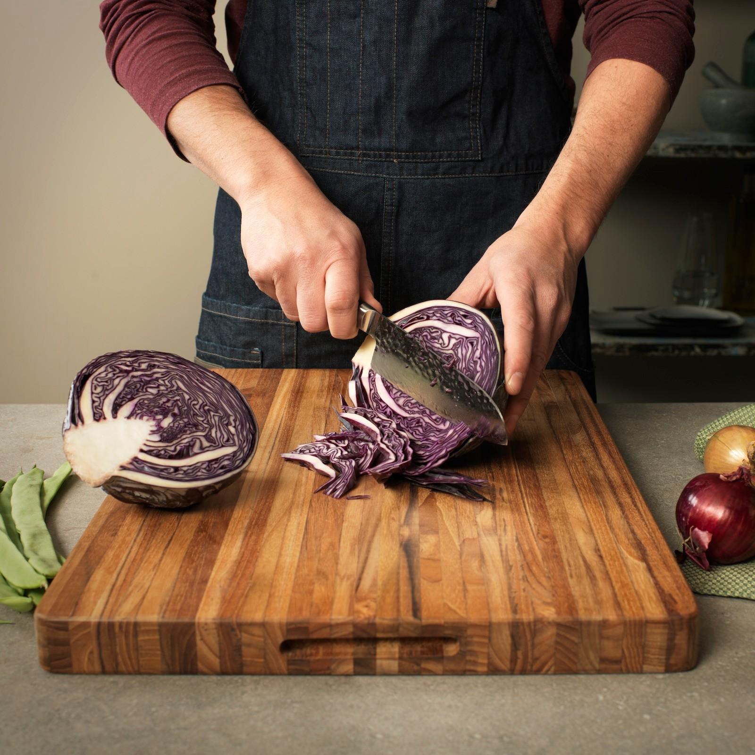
nearer the camera, the flat green bean at (33,523) or the stacked dark plate at (668,321) = The flat green bean.
the chef's knife breadth = 0.04 meters.
farther from lens, the drinking glass or the chef's knife = The drinking glass.
